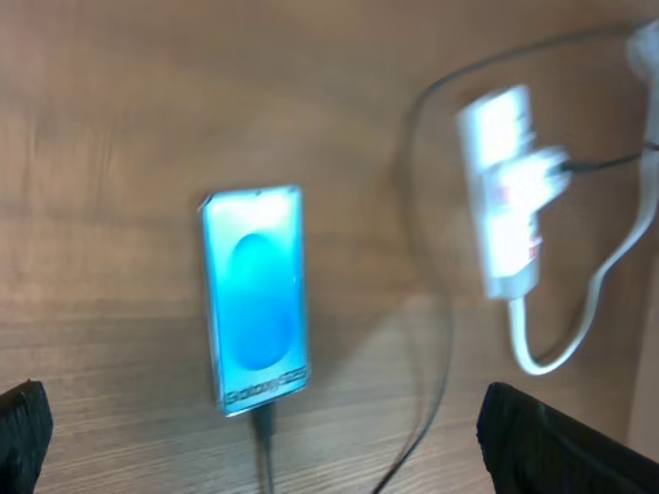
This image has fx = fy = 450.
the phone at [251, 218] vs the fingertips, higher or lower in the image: higher
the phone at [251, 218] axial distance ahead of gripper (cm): 19.7
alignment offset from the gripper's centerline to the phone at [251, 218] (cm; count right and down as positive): -1.1, 3.8
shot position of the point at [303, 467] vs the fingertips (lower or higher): lower
